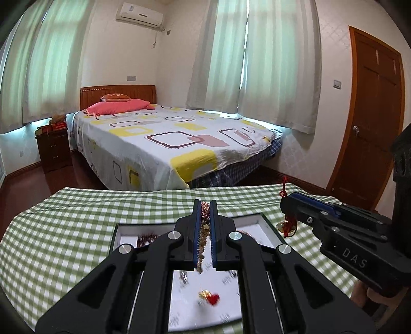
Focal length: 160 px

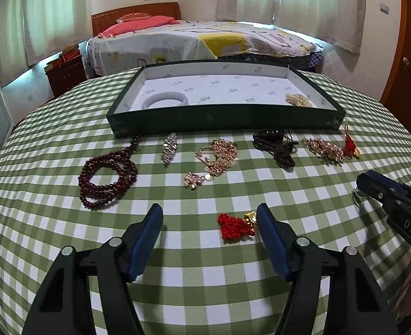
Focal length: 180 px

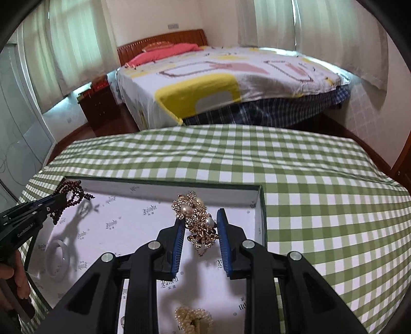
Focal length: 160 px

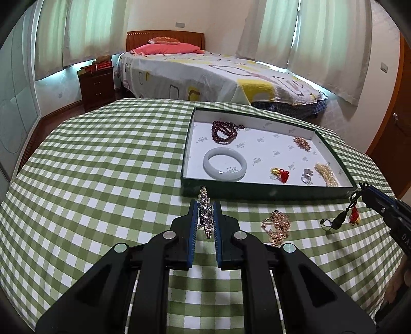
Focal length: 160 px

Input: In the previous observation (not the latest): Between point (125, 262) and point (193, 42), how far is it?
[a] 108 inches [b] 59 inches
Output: [a]
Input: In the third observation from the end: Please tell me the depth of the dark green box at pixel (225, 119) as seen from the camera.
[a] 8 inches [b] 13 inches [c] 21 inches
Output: [a]
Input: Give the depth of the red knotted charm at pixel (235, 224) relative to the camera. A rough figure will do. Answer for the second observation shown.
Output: 5 inches.
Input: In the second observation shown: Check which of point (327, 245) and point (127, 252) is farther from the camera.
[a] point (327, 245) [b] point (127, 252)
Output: [a]
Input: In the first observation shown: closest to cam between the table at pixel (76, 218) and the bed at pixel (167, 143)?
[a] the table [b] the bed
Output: [a]
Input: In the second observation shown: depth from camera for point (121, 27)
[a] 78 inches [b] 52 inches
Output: [b]
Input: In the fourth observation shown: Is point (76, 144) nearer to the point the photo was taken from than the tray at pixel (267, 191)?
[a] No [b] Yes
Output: [a]
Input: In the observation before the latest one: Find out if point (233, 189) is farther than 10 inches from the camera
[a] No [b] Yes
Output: [a]
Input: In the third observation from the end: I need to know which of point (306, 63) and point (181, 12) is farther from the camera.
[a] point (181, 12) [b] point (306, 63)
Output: [a]
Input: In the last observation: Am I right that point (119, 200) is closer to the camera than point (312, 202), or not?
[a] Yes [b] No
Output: [a]
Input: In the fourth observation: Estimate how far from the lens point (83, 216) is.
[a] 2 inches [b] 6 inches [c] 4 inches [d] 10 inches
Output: [b]
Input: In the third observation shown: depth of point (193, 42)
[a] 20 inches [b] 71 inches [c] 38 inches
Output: [b]
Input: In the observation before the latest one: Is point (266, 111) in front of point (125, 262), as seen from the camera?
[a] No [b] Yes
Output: [a]
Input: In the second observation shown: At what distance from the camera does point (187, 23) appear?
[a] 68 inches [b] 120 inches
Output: [a]
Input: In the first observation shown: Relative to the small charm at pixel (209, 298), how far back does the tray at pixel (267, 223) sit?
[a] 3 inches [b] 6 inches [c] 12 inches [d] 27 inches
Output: [b]
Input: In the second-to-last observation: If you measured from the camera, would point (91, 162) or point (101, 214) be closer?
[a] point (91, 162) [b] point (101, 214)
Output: [b]
